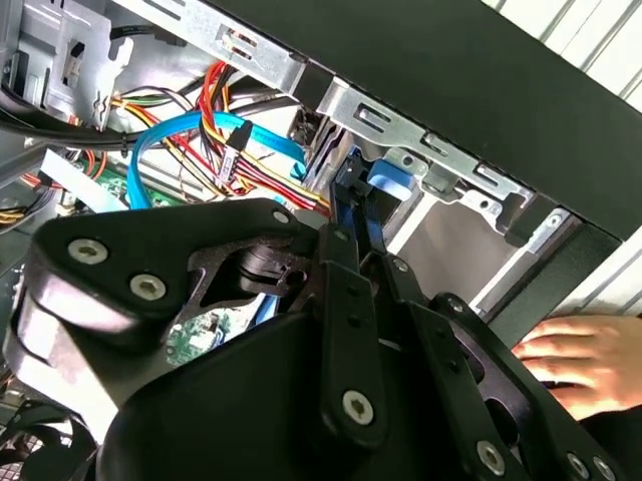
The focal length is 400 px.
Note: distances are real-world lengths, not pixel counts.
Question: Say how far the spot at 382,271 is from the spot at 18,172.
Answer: 22.0 cm.

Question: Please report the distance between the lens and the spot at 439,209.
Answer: 27.5 cm.

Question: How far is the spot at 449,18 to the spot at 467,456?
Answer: 10.8 cm.

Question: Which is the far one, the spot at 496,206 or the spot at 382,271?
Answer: The spot at 496,206.

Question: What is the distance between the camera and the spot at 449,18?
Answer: 10.9 cm.

